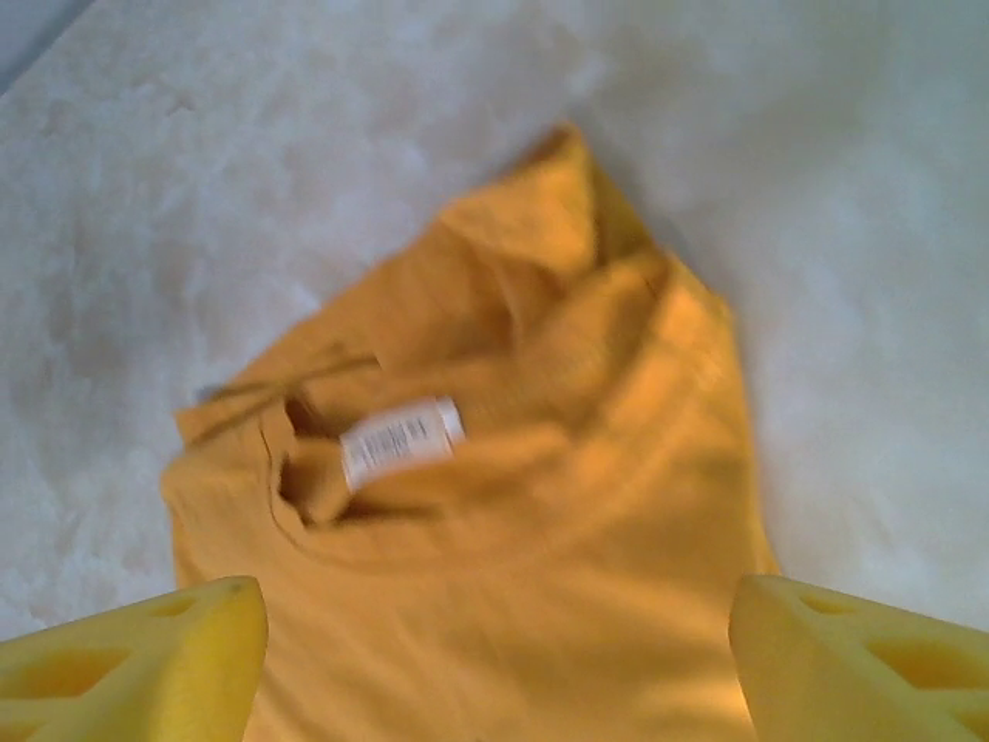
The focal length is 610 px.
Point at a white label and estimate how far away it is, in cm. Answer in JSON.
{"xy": [418, 433], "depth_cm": 19.1}
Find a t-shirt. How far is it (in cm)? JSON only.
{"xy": [506, 560], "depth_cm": 19.6}
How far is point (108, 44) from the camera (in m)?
0.39
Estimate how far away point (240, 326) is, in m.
0.31
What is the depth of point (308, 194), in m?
0.29
